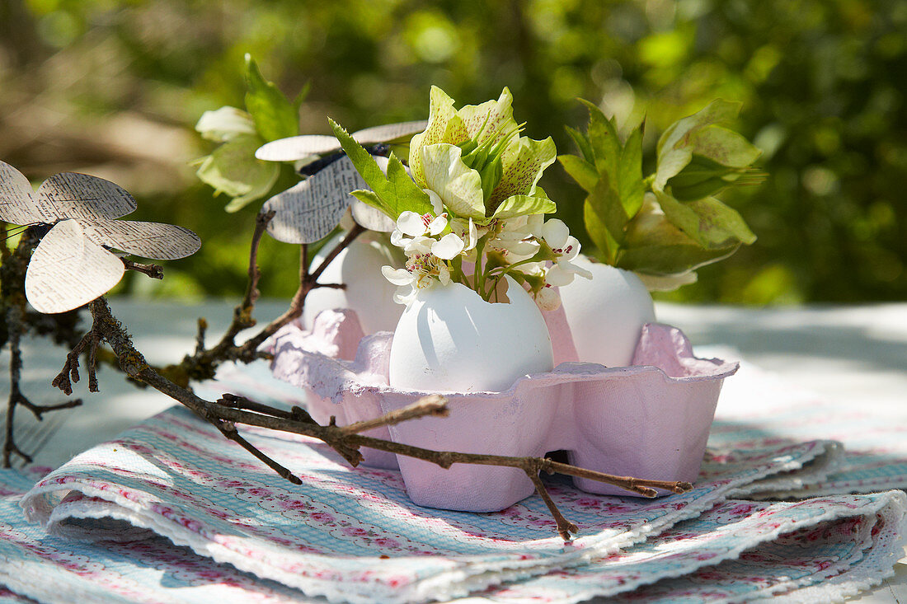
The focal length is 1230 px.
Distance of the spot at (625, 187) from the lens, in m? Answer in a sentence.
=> Along the camera's viewing axis, the spot at (625, 187) is 0.389m out.
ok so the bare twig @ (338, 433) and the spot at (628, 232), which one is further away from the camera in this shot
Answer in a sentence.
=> Of the bare twig @ (338, 433) and the spot at (628, 232), the one sitting further away is the spot at (628, 232).
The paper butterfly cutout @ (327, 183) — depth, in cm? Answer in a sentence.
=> The paper butterfly cutout @ (327, 183) lies at roughly 39.3cm from the camera.
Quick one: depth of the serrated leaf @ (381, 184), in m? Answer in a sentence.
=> The camera is separated from the serrated leaf @ (381, 184) by 0.345m.
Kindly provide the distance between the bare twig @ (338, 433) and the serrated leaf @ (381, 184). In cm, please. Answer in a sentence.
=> Measured in 3D, the distance from the bare twig @ (338, 433) to the serrated leaf @ (381, 184) is 7.2cm.
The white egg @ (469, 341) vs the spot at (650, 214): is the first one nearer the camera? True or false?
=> True
